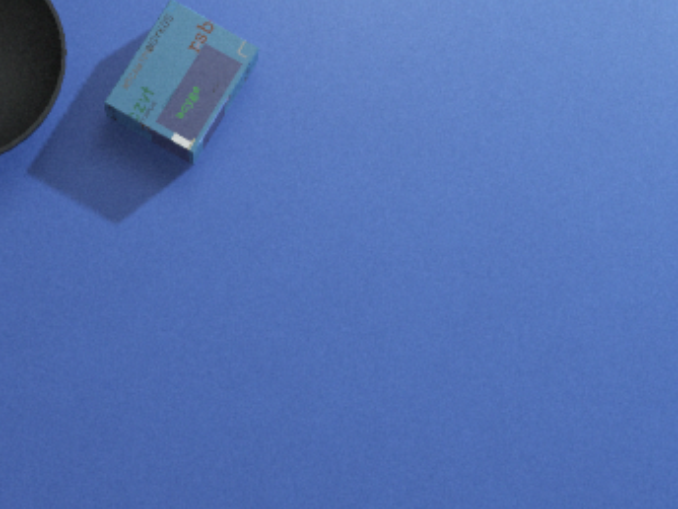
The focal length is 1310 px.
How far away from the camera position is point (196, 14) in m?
0.869

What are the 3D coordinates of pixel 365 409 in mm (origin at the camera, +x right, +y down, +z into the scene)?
(17, 100, 849)

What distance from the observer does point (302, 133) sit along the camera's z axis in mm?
887

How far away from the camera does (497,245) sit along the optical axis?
88.3 cm

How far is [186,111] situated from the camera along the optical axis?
0.853 meters

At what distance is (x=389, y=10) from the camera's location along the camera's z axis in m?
0.914

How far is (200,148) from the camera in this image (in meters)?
0.862

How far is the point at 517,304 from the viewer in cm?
87.5

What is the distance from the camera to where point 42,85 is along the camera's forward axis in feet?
2.825

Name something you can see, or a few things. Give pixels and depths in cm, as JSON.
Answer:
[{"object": "box", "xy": [182, 81], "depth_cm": 85.8}]
